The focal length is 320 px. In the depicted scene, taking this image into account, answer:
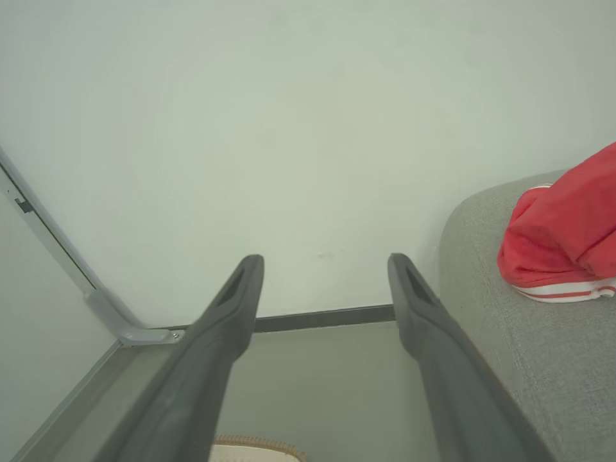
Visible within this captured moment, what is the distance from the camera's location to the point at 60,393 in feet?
2.43

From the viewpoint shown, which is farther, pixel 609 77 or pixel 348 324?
pixel 348 324

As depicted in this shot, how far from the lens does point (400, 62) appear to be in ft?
1.51

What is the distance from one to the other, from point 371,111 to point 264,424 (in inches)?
24.24

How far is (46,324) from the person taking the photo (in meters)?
0.75

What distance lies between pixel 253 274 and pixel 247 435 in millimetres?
637

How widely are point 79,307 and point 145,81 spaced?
0.60 meters

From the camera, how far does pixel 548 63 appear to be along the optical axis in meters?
0.41

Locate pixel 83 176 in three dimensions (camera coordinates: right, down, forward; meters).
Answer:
(-0.473, -0.115, 0.707)

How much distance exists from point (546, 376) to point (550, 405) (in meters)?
0.02

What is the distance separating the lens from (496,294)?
11.22 inches

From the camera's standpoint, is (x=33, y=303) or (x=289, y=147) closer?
(x=289, y=147)

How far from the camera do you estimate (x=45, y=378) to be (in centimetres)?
72.0

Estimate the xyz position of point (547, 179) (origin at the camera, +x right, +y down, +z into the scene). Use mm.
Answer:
(338, -75, 412)

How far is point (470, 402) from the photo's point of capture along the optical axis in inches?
2.19

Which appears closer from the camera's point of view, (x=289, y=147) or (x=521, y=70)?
(x=521, y=70)

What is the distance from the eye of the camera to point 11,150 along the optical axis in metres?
0.72

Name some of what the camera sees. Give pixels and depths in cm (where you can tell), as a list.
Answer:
- cream perforated basket (254, 449)
- grey seat (600, 359): 18.4 cm
